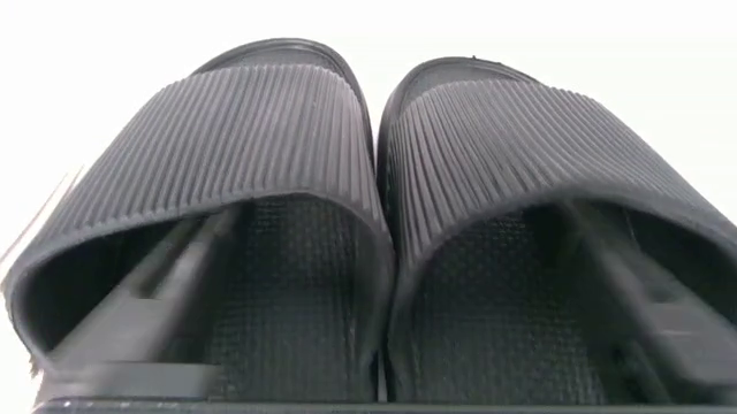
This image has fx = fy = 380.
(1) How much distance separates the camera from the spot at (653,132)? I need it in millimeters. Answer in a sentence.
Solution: The spot at (653,132) is at a depth of 208 mm.
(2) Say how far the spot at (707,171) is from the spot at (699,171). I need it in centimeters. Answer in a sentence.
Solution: From the spot at (707,171) to the spot at (699,171) it is 0.5 cm.
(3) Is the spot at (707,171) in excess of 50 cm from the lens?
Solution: No
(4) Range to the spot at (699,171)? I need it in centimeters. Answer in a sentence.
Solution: The spot at (699,171) appears at a camera distance of 22.4 cm.
